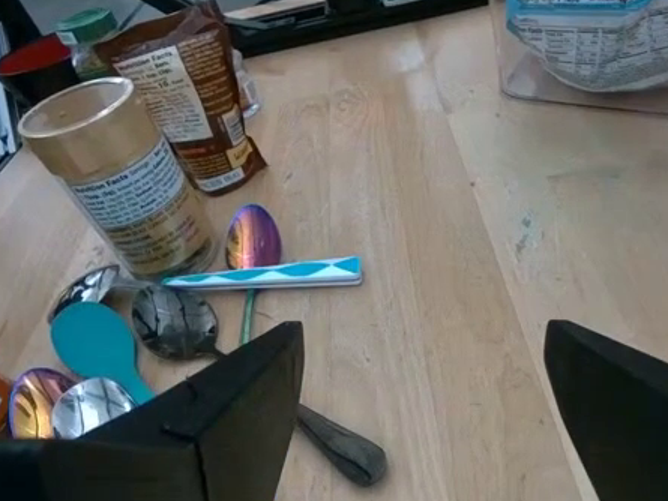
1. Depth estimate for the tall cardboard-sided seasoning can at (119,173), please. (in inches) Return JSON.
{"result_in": 10.0}
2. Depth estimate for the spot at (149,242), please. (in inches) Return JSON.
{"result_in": 11.2}
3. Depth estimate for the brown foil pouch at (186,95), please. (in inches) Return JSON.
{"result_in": 12.8}
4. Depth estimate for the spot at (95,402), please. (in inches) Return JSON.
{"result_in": 9.1}
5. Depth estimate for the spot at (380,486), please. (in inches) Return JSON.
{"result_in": 7.6}
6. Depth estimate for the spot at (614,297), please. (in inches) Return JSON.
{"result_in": 8.8}
